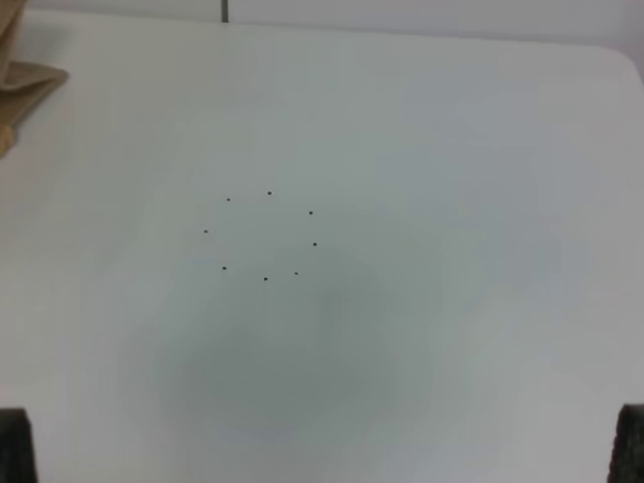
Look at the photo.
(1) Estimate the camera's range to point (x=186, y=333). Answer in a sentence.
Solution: Along the camera's viewing axis, point (x=186, y=333) is 0.466 meters out.
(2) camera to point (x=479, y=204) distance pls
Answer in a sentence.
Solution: The image puts point (x=479, y=204) at a depth of 0.556 meters.
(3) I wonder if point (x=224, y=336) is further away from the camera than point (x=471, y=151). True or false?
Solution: false
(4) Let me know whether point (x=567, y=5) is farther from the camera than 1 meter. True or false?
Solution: false
